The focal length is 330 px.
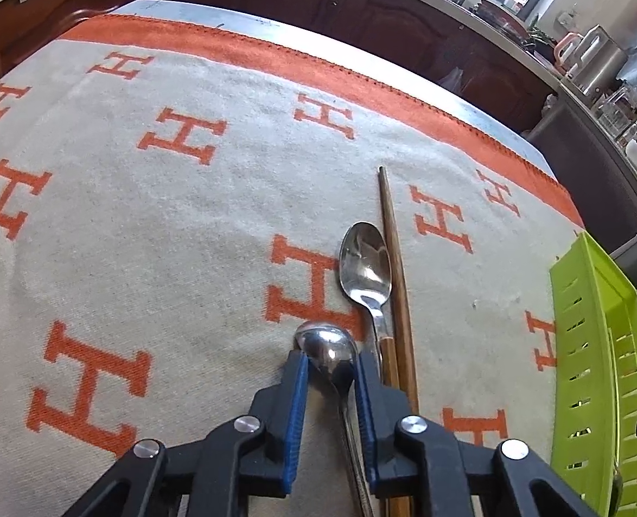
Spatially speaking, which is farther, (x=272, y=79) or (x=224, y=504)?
(x=272, y=79)

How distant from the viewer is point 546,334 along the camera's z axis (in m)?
0.196

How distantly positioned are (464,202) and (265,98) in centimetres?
17.0

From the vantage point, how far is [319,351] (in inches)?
4.97

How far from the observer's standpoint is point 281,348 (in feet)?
0.430

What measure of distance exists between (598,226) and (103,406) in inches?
36.18

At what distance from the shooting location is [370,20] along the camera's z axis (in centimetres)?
76.2

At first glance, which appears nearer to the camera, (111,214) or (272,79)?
(111,214)

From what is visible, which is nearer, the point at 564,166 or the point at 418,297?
the point at 418,297

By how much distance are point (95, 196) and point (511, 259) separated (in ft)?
0.900

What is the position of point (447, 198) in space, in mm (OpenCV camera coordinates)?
(96, -46, 234)

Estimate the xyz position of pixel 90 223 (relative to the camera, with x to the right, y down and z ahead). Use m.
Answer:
(-0.106, -0.017, 0.128)

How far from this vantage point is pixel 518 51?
0.737m

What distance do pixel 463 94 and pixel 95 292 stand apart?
110.4 cm

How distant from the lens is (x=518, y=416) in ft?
0.491

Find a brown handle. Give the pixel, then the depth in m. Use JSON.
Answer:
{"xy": [390, 365], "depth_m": 0.135}

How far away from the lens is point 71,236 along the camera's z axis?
0.121m

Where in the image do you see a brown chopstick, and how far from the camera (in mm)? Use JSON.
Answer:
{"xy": [395, 276], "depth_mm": 169}

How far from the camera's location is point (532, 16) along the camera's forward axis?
1008mm
